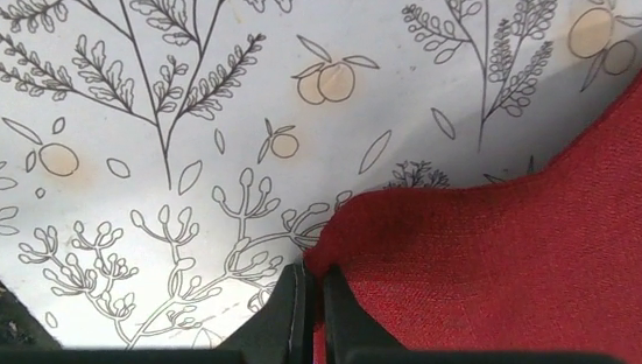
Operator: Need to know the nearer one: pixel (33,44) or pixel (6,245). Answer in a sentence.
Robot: Pixel (33,44) sits closer.
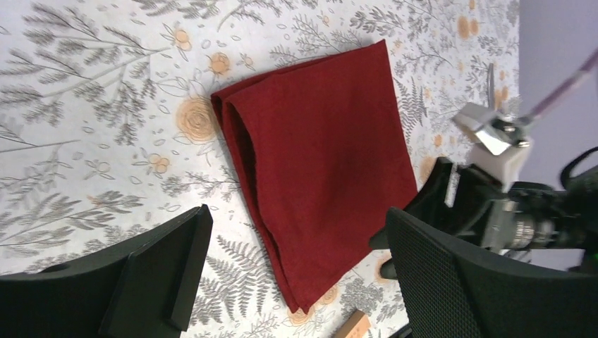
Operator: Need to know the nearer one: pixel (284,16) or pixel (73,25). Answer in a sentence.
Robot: Pixel (73,25) sits closer.
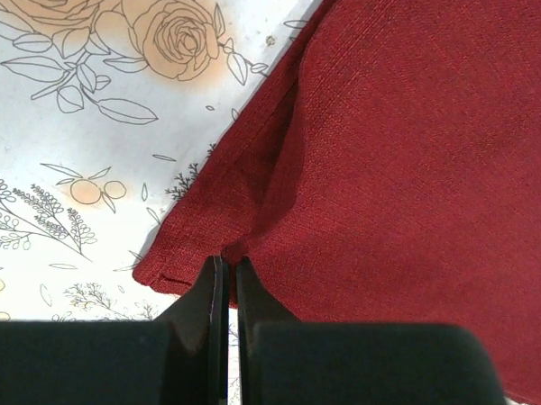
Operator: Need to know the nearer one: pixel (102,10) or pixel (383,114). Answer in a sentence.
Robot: Pixel (102,10) sits closer.
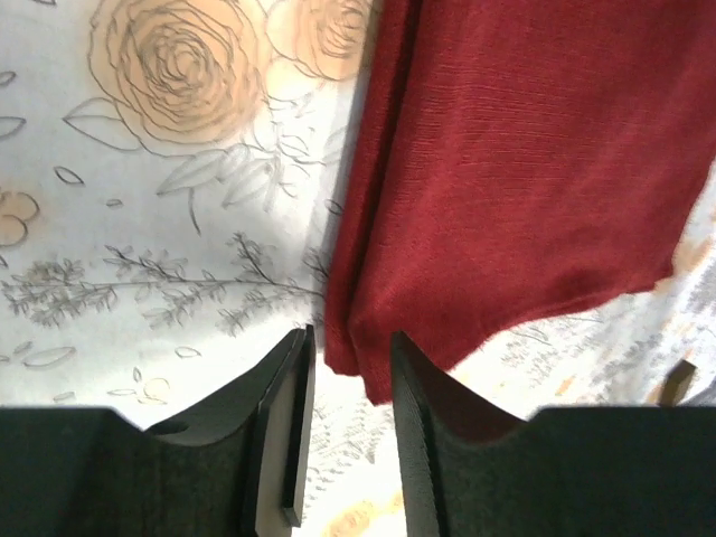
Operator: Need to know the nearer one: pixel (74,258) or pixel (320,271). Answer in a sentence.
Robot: Pixel (74,258) sits closer.
